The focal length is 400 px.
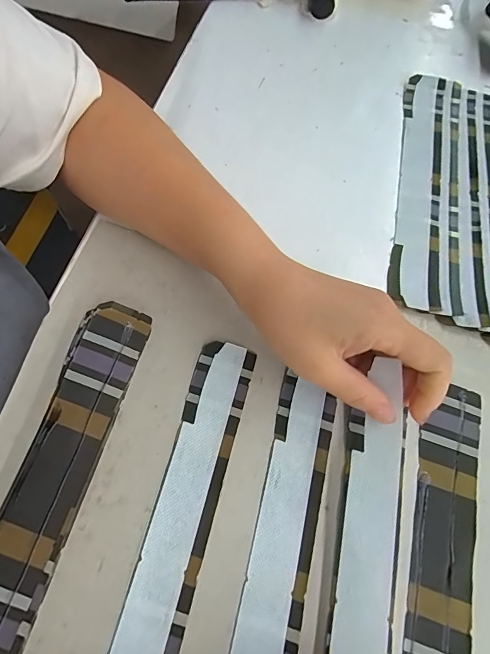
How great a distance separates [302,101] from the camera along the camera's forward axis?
388 millimetres

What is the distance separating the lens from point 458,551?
0.808 feet

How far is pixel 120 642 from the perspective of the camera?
0.724ft

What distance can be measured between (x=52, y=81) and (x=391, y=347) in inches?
9.97

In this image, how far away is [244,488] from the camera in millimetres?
247

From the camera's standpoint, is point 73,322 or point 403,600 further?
point 73,322

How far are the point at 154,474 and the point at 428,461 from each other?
0.563 ft

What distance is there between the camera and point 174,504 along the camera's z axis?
0.801 feet

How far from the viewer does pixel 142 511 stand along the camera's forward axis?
0.242 m

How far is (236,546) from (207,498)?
3.0 centimetres

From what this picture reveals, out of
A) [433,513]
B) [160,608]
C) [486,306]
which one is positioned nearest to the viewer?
[160,608]

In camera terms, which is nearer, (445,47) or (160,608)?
(160,608)

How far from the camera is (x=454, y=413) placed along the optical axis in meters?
0.271

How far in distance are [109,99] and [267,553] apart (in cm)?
30.4

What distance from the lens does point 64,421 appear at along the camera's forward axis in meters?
0.243

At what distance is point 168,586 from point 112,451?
79 mm

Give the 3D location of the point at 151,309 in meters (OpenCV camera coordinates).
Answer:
(-0.067, -0.014, 0.285)

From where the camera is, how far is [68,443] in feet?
0.784

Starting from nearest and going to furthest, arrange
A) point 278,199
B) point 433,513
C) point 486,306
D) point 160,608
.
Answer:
point 160,608, point 433,513, point 486,306, point 278,199

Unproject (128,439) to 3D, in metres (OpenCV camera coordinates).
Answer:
(-0.074, 0.069, 0.257)

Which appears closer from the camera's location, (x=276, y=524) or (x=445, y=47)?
(x=276, y=524)

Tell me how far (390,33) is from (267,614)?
0.544 metres

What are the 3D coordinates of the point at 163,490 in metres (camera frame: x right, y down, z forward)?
(-0.049, 0.096, 0.246)
